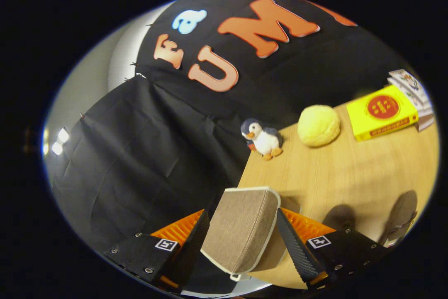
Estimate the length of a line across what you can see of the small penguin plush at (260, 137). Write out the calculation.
Actual size ≈ 24.2 cm
Opposite edges: (242, 122), (281, 153)
Size in pixels = √((281 − 242)² + (153 − 122)²) = 50 px
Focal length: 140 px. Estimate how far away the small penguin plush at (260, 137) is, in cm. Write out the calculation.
Distance from the camera = focal length × actual size / size in pixels = 140 × 24.2 / 50 = 67.8 cm
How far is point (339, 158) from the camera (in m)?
0.371
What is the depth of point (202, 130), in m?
1.060
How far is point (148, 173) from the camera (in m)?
0.771
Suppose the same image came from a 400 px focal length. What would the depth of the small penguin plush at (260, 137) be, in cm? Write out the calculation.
Distance from the camera = focal length × actual size / size in pixels = 400 × 24.2 / 50 = 193.6 cm
